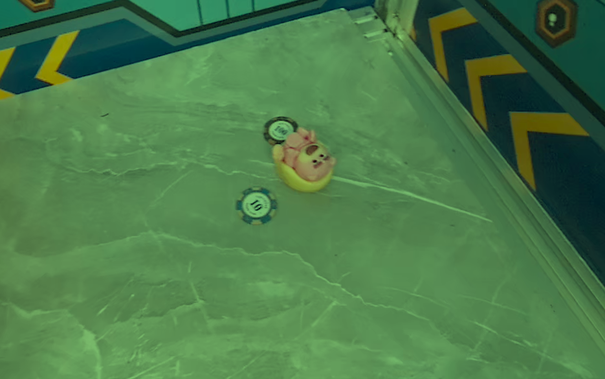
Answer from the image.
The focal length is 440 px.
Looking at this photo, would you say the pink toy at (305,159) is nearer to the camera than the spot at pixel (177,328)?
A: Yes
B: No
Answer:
B: No
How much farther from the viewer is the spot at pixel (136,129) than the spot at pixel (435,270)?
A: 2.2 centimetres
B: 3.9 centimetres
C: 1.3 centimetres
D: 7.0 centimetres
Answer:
D: 7.0 centimetres
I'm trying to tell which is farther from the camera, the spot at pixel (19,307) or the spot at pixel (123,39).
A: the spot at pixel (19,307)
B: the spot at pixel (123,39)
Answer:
B: the spot at pixel (123,39)
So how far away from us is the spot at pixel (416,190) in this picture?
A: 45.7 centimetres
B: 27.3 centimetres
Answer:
A: 45.7 centimetres
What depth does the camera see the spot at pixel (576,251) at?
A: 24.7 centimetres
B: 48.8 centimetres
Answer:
B: 48.8 centimetres
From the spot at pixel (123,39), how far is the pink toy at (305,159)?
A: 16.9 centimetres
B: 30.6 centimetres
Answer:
B: 30.6 centimetres
